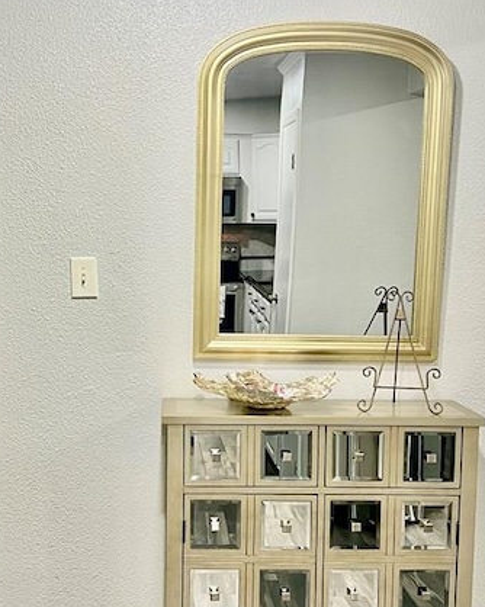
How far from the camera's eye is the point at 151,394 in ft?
9.11

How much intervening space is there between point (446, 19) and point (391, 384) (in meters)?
1.01

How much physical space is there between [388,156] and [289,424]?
813mm

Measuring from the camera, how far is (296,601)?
2.59m

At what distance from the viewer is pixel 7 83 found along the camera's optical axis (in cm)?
269

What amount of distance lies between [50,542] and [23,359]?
0.55 meters

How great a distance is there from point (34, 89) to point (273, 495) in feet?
4.22

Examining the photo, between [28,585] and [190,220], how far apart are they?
117cm

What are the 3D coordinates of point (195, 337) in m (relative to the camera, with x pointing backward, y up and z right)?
(-2.77, -0.10, -0.13)

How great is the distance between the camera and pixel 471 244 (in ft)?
9.23

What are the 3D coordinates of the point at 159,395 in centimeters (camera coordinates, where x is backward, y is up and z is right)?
(-278, -27, -24)

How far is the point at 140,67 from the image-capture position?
8.90 ft

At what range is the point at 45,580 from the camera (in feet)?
9.15

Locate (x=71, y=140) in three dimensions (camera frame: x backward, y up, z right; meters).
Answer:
(-2.71, 0.45, -0.47)

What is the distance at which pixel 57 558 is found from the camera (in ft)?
9.15

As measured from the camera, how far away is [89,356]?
2.76 meters

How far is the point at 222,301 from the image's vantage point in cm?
277

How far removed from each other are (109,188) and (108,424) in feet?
2.20
